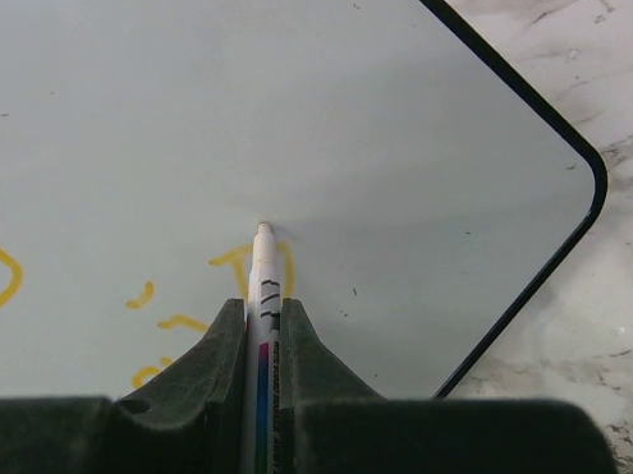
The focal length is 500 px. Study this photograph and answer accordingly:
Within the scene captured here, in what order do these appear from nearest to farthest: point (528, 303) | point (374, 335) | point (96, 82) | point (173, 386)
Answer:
point (173, 386)
point (96, 82)
point (374, 335)
point (528, 303)

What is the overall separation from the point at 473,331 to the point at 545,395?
5.2 centimetres

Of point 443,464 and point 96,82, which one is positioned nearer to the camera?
point 443,464

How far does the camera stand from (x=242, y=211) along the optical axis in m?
0.184

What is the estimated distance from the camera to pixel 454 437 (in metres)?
0.035

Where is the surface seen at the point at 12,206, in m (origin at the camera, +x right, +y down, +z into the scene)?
(-0.104, -0.011, 0.165)

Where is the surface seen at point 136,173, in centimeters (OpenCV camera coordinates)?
(-6.3, -2.2, 17.1)

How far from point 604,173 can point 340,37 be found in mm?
129

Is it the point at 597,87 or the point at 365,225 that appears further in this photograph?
the point at 597,87

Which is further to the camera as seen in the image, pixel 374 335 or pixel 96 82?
pixel 374 335

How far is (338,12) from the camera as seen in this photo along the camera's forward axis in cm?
17.0

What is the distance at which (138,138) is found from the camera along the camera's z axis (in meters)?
0.167

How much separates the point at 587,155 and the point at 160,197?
0.172 m

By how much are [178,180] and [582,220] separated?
0.557 feet

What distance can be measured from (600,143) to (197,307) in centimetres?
20.6

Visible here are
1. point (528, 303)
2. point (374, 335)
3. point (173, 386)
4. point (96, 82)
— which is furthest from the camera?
point (528, 303)

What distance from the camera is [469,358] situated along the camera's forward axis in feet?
0.767

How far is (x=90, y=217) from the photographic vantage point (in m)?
0.172

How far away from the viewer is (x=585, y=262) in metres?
0.244

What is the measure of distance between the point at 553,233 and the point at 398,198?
74 millimetres

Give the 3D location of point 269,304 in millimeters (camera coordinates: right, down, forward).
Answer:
(-13, 19, 138)

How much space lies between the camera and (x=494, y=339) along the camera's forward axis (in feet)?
0.767

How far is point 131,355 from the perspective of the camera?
19.4 centimetres
